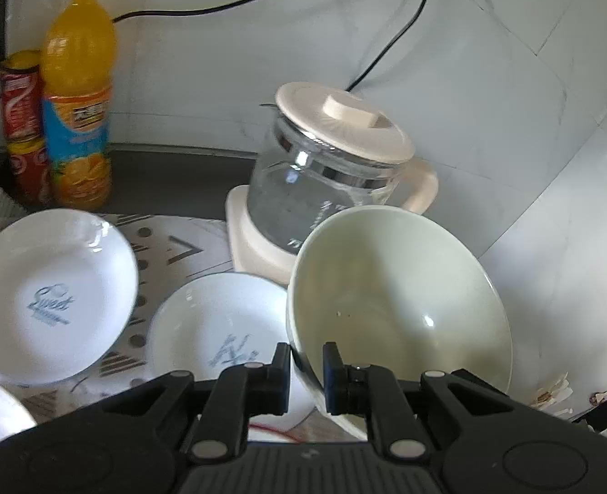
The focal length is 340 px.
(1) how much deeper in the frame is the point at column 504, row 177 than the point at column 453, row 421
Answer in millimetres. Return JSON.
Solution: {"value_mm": 600}
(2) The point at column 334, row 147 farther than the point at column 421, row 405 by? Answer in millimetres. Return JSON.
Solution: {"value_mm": 193}
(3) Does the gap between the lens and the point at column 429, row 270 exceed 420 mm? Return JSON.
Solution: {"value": false}
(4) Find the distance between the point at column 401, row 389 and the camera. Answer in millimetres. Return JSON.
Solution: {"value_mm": 84}
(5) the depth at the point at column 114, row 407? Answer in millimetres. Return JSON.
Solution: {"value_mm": 69}
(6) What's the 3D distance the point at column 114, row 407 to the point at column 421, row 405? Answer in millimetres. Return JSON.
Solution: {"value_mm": 84}
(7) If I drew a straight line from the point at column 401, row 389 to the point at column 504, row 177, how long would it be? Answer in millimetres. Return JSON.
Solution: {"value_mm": 750}
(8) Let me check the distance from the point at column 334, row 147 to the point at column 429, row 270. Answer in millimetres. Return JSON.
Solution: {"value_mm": 131}
